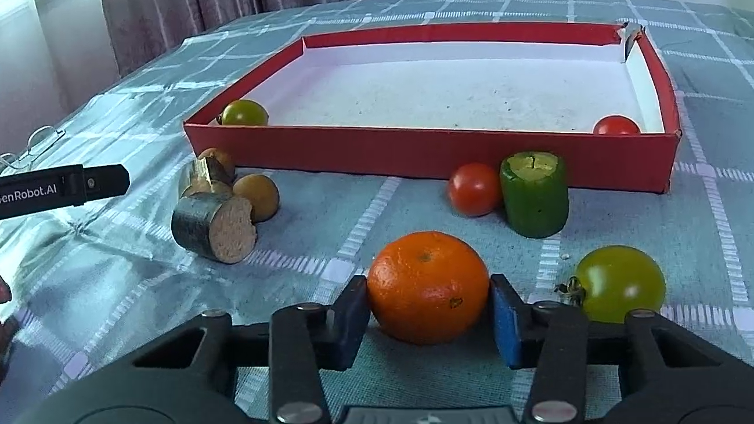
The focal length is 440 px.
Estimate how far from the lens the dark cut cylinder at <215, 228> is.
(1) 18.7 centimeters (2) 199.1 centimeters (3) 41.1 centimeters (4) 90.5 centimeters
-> 1
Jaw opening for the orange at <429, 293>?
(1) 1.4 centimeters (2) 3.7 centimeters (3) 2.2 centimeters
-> 2
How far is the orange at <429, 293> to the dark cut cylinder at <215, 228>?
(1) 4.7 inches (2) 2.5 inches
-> 1
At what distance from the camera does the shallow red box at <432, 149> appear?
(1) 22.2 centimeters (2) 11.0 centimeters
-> 1
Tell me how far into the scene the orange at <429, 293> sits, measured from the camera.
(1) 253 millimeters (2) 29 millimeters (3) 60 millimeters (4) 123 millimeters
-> 4
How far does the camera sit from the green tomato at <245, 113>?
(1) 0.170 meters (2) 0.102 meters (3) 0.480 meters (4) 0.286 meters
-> 4
